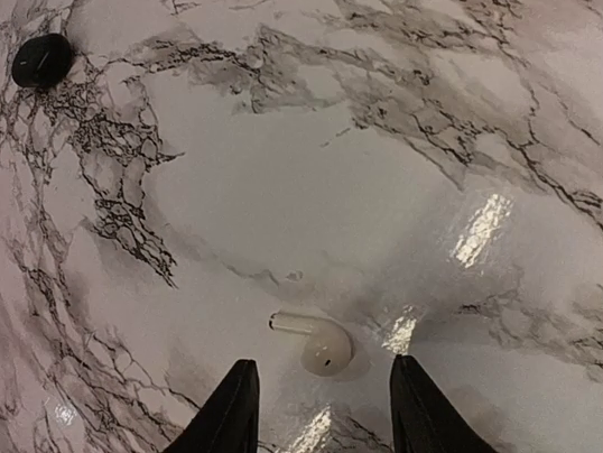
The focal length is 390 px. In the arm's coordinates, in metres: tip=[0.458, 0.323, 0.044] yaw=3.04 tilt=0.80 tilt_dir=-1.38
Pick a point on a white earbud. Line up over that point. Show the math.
White earbud: pixel (327, 352)
Going straight down, the gripper lands at: (352, 359)
Error right in the image ≈ -0.008 m
Error up in the image ≈ 0.002 m
Image right, in the arm's axes = (cos(yaw), sin(yaw)) = (cos(3.04), sin(3.04)) = (-0.995, 0.101)
Image up, in the arm's axes = (-sin(yaw), cos(yaw)) = (-0.101, -0.995)
Move = error right * image right + error up * image up = -0.008 * (-0.995, 0.101) + 0.002 * (-0.101, -0.995) = (0.008, -0.003) m
New position = tip + move = (0.458, 0.323) + (0.008, -0.003) = (0.466, 0.320) m
Length of the move = sqrt(0.008^2 + (-0.003)^2) = 0.009 m
Lined up before the move (within 0.02 m)? 0.009 < 0.02, so yes
